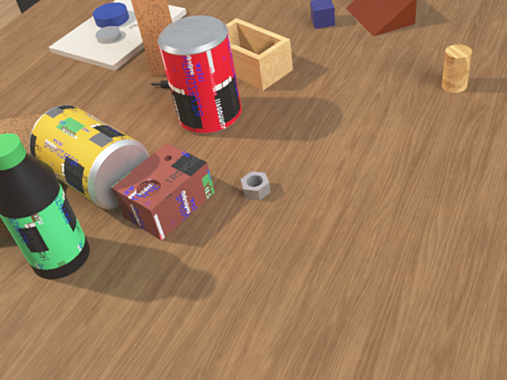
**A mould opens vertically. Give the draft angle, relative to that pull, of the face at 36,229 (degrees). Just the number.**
0

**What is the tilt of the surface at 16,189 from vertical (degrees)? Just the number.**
28

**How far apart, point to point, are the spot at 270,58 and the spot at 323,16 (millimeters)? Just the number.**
137

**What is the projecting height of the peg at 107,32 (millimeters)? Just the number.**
8

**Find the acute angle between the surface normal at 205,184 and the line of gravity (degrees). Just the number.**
90

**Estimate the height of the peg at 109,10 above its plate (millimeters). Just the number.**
15

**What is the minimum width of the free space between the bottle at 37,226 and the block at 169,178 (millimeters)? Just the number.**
41

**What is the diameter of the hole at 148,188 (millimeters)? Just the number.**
24

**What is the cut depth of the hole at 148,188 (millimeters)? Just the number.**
5

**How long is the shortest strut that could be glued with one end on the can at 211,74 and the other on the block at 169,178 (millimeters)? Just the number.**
61

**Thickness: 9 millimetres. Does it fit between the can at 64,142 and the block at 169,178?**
no

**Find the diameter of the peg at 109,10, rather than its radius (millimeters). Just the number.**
50

